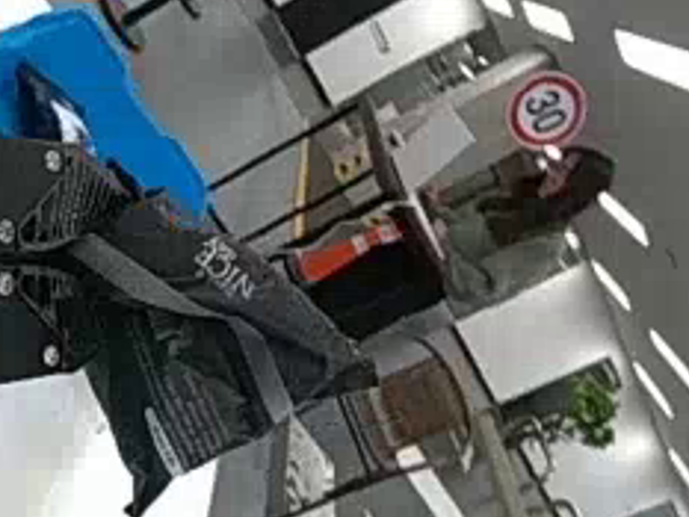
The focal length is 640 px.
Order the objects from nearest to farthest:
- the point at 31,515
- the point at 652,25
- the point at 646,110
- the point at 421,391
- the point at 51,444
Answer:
the point at 31,515 → the point at 51,444 → the point at 421,391 → the point at 652,25 → the point at 646,110

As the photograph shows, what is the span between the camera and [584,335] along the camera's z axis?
7685mm

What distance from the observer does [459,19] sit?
251.05 inches

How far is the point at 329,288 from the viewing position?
6.897 feet

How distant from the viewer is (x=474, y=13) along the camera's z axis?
636.2 centimetres

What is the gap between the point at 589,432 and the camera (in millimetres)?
7414

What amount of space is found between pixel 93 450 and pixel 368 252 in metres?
1.665

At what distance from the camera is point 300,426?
292.4 centimetres

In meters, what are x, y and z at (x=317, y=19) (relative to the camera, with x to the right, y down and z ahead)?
(-0.266, -2.369, 6.315)

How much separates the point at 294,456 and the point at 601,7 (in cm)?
354.5

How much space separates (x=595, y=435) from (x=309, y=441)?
18.129 ft

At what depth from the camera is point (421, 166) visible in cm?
185.1

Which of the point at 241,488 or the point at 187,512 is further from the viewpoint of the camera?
the point at 241,488

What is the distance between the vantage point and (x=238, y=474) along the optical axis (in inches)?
88.43

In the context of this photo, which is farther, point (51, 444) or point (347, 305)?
point (347, 305)

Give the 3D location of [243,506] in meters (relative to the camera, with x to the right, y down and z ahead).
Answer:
(-0.342, 0.843, 2.169)

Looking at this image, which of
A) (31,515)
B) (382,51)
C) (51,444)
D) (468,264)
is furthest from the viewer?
(382,51)

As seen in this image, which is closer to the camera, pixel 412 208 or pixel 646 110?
pixel 412 208

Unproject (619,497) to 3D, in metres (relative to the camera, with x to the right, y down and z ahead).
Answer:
(3.118, 2.724, 7.333)

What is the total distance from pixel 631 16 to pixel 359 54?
299.1 centimetres

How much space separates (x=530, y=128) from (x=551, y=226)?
5.916ft

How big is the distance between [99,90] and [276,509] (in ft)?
6.706

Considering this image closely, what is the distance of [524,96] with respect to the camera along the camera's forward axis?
3.722 metres
